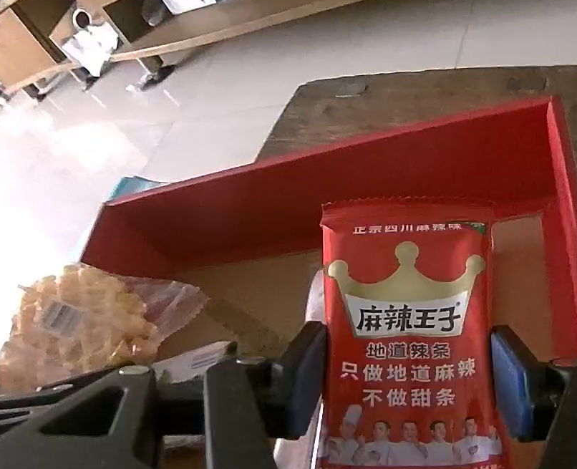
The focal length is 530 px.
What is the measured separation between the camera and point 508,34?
705 mm

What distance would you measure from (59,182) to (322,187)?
1.12 meters

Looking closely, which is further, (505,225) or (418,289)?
(505,225)

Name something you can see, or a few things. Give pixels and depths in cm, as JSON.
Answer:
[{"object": "waffle bag", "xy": [78, 330], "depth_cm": 22.0}, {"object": "red spicy-strip packet", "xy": [407, 344], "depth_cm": 12.9}]

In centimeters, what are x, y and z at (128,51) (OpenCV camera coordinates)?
(-36.9, -39.2, 110.1)

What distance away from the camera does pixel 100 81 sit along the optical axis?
1432 mm

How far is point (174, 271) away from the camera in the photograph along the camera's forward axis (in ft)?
1.19

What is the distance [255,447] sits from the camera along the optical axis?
7.1 centimetres

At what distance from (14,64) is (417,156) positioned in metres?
1.59

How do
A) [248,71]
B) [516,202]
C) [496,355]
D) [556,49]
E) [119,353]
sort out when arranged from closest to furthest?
[496,355] → [119,353] → [516,202] → [556,49] → [248,71]

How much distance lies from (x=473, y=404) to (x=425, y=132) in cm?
14.8

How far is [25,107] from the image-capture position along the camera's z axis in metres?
1.77

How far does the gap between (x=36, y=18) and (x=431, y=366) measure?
1501 mm

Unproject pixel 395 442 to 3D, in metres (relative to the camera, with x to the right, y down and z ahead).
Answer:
(0.024, 0.050, 0.118)

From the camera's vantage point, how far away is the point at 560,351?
0.21m

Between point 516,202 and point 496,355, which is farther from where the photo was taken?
point 516,202

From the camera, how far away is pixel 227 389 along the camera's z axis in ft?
0.29

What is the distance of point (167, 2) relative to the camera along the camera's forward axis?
1.04 metres
